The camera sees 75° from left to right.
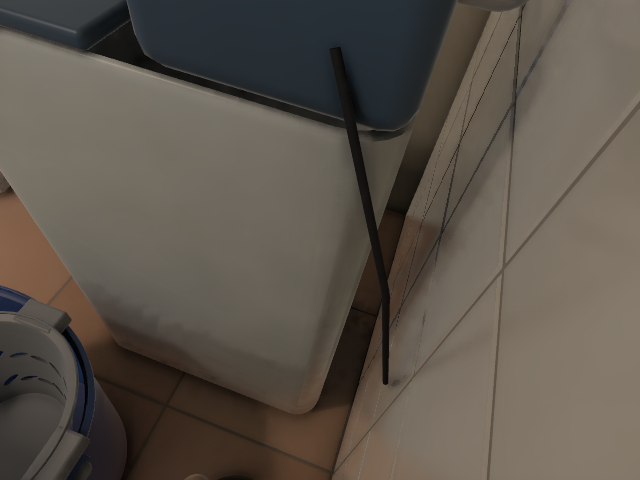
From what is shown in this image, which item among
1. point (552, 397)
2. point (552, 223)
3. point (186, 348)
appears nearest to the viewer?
point (552, 397)

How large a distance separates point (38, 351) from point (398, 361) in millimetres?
424

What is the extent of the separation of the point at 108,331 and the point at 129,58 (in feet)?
1.58

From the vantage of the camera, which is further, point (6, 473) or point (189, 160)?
point (6, 473)

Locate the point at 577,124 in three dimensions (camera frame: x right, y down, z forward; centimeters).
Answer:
(10.2, -4.6, 16.6)

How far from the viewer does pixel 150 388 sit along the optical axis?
28.33 inches

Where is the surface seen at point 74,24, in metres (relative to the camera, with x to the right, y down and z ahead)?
(-0.153, -0.134, 0.259)

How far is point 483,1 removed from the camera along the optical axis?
0.799 feet

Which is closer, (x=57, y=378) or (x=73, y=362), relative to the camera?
(x=73, y=362)

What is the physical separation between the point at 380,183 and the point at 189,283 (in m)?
0.27

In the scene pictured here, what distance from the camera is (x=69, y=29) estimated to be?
0.842 feet

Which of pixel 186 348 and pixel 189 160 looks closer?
pixel 189 160

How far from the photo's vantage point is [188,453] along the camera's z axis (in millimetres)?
666

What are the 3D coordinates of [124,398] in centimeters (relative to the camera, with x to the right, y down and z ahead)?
(-33.1, 26.8, 70.6)

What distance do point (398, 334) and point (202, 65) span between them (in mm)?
342

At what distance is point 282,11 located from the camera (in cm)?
20.3

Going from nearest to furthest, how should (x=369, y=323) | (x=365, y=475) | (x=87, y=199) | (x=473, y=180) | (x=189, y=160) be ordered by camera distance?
(x=189, y=160)
(x=473, y=180)
(x=365, y=475)
(x=87, y=199)
(x=369, y=323)

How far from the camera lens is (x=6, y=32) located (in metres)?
0.27

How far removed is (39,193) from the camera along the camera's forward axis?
0.42 m

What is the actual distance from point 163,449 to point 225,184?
0.55 meters

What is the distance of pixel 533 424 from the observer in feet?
0.40

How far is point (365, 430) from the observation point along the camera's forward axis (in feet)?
1.54

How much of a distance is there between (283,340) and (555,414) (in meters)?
0.40
